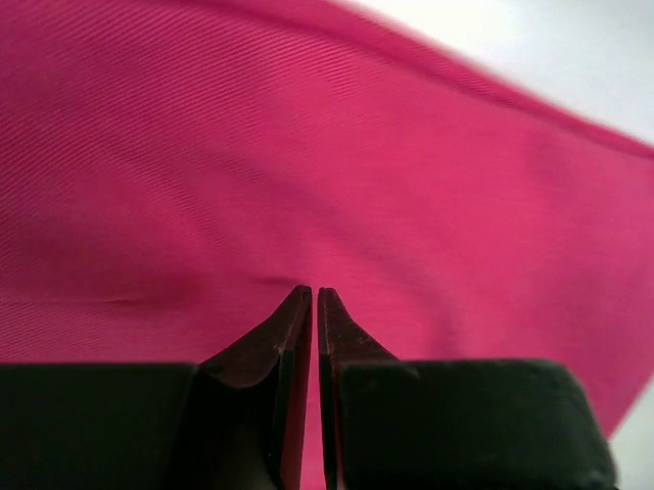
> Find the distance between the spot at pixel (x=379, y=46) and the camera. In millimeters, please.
About 146 millimeters.
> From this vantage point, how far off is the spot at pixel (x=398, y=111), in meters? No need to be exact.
Roughly 0.16 meters from the viewpoint.
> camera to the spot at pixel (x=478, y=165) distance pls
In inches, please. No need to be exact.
Roughly 7 inches.
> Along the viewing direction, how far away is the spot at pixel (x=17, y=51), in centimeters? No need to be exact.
Close to 11 centimeters.
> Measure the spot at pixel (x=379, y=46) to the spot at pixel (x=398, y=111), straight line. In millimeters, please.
approx 25 millimeters
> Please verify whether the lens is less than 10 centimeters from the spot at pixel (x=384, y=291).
Nope
